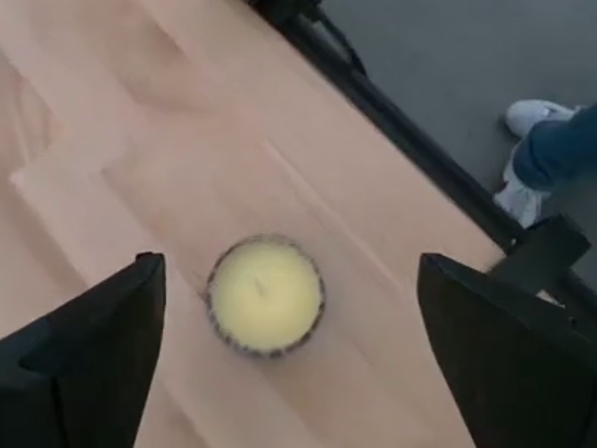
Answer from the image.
The yellow candle has a depth from the camera of 0.252 m.
The estimated width of the yellow candle is 0.057 m.
